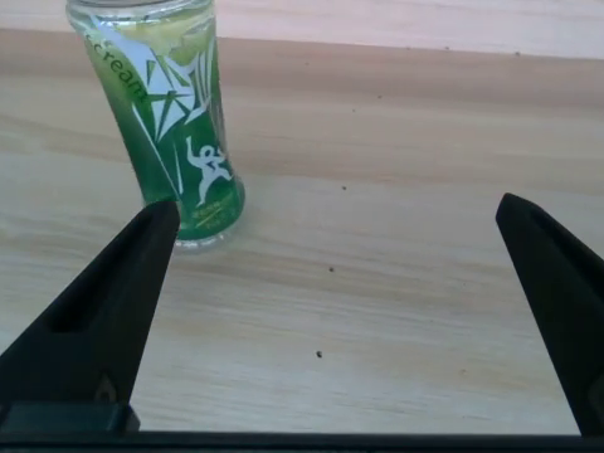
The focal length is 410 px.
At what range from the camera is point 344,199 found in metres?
0.328

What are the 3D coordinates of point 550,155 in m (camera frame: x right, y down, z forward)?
(0.223, -0.063, 0.364)

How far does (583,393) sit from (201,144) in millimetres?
206

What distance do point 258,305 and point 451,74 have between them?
36.9 cm

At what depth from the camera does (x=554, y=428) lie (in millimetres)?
202

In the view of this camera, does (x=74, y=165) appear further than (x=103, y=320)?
Yes

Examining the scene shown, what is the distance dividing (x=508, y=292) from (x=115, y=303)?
248 mm

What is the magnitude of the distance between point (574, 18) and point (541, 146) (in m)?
0.215

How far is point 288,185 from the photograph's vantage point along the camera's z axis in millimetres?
342

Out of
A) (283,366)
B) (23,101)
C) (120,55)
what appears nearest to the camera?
(120,55)

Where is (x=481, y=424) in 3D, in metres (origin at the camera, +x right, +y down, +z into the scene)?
(0.091, 0.101, 0.207)

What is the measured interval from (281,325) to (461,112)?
300 mm

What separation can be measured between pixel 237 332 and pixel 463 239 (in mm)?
171

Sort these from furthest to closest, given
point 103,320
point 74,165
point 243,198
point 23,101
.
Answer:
point 23,101, point 74,165, point 243,198, point 103,320

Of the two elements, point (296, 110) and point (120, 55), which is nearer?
point (120, 55)

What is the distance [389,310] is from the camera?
0.837ft

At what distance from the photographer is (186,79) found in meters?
0.203

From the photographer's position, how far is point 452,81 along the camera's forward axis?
0.464 metres

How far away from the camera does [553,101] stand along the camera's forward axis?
1.407 ft

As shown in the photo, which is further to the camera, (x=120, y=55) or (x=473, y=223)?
(x=473, y=223)

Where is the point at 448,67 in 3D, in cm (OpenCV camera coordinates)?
(17.4, -18.8, 48.5)

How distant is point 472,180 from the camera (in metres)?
0.341

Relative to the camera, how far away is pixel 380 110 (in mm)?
424
